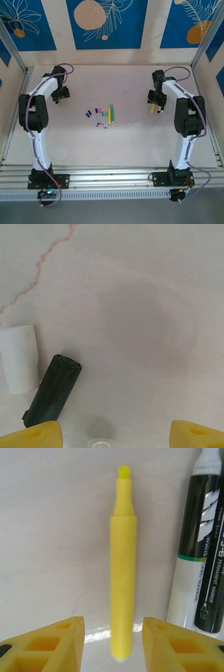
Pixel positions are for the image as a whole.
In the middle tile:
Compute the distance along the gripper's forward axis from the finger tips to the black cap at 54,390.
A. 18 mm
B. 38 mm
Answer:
A. 18 mm
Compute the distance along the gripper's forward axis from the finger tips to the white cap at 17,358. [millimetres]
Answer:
23 mm
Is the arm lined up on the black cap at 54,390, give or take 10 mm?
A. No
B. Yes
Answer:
A. No
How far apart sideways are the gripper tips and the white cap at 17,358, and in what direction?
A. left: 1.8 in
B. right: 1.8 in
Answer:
A. left: 1.8 in
